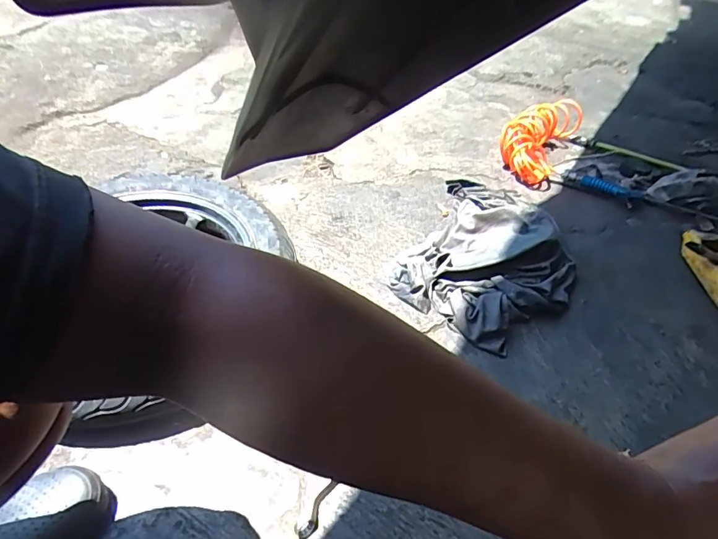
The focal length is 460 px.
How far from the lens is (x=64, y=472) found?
1.752 feet

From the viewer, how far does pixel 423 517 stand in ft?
1.844

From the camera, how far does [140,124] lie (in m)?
1.210

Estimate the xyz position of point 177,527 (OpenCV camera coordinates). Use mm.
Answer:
(-214, 304, 538)

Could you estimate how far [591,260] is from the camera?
3.173 feet

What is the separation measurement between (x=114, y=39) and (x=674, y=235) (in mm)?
1767

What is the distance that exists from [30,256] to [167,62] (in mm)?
1732

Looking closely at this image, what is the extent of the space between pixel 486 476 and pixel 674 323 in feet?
2.772

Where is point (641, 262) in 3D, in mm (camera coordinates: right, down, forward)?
(608, -15, 979)

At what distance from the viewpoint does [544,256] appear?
865 millimetres

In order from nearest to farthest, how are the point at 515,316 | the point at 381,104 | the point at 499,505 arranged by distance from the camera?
the point at 499,505 < the point at 381,104 < the point at 515,316

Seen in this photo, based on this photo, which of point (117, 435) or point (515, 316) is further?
point (515, 316)

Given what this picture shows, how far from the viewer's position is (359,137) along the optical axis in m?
1.258

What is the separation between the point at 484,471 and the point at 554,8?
0.206 meters

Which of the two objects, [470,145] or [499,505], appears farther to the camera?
[470,145]

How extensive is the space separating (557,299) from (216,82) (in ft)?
4.267

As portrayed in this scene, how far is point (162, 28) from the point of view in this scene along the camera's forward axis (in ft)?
5.445

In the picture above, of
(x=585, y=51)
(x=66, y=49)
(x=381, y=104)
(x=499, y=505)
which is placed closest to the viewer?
(x=499, y=505)

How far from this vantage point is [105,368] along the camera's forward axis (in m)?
0.183

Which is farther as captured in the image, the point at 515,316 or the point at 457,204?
the point at 457,204

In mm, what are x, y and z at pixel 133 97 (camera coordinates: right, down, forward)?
(-683, -520, 1379)

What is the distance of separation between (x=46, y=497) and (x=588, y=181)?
1219 millimetres

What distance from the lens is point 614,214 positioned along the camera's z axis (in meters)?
1.081
